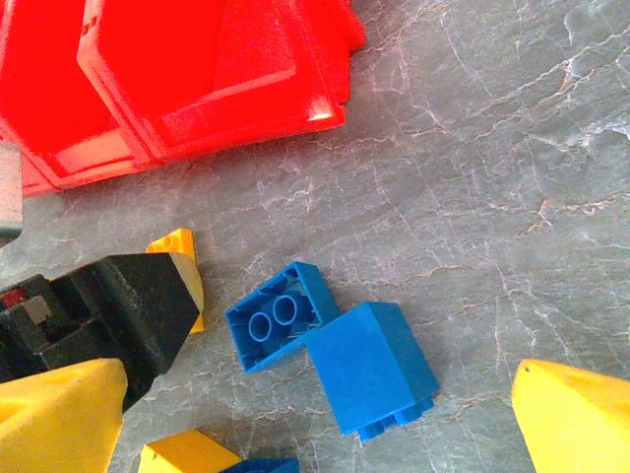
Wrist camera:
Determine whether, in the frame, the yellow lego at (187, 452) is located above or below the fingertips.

below

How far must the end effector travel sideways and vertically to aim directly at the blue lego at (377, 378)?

right 20 mm, down 32 mm

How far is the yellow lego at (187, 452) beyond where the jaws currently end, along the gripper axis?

55 mm

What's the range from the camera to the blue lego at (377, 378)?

135 mm

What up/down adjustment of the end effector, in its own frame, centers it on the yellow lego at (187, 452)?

down 110 mm

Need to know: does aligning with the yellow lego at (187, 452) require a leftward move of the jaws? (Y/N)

Y

